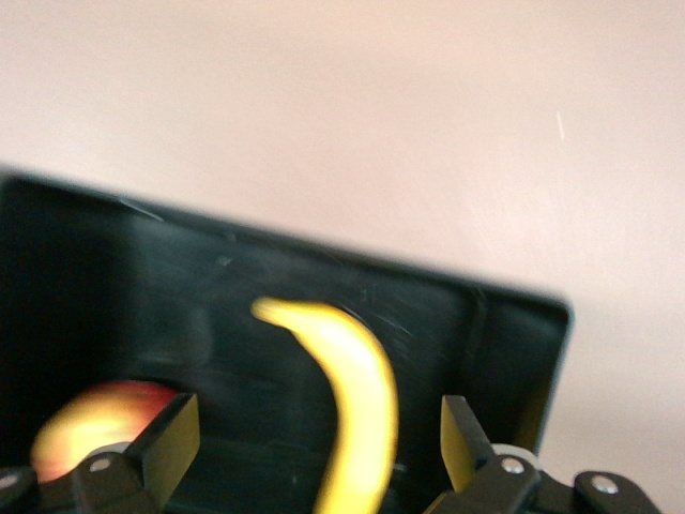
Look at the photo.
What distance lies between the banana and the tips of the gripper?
5.5 in
